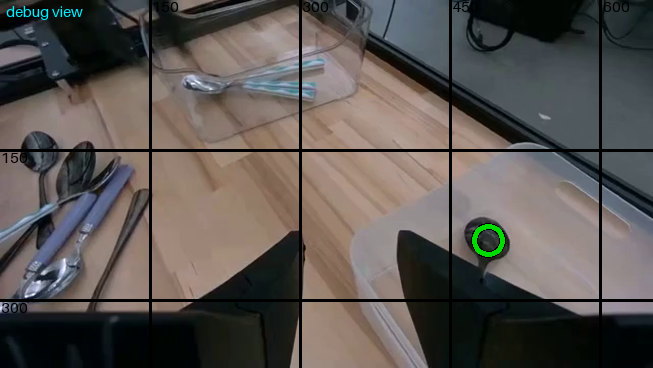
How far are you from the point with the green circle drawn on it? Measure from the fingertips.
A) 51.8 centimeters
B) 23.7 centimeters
B
